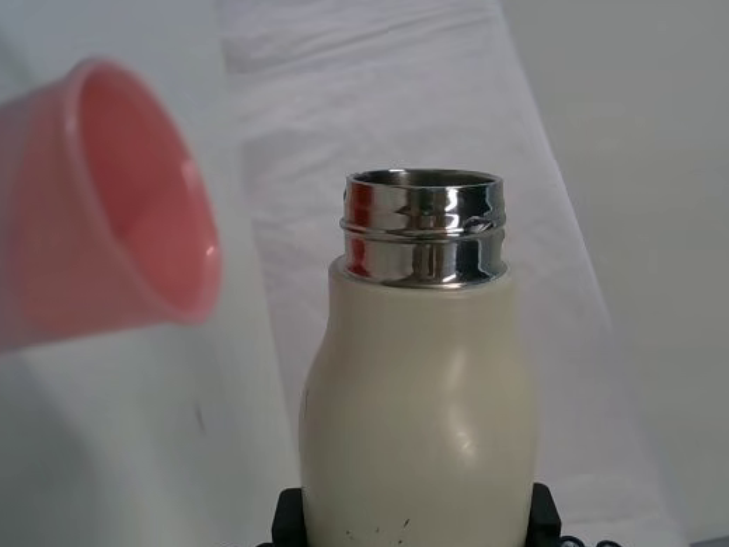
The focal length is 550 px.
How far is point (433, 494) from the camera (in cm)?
13.4
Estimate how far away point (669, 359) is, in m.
0.711
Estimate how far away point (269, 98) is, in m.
0.620
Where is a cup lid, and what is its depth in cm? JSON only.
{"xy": [73, 204], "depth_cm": 11.2}
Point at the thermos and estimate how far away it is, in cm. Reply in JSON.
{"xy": [419, 429], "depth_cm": 13.0}
